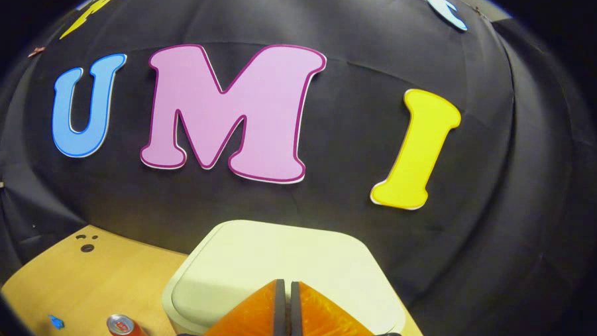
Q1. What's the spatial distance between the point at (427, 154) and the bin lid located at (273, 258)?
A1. 39.7 centimetres

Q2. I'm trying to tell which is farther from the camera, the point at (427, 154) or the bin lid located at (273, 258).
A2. the point at (427, 154)

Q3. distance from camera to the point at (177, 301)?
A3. 10.9 centimetres

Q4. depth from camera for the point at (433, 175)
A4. 42.6 centimetres

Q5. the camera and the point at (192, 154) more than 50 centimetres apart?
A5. no

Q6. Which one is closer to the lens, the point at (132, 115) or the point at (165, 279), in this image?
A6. the point at (132, 115)

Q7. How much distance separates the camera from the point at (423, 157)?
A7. 40.9 centimetres

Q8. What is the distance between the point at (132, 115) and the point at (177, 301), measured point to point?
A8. 43.8 centimetres

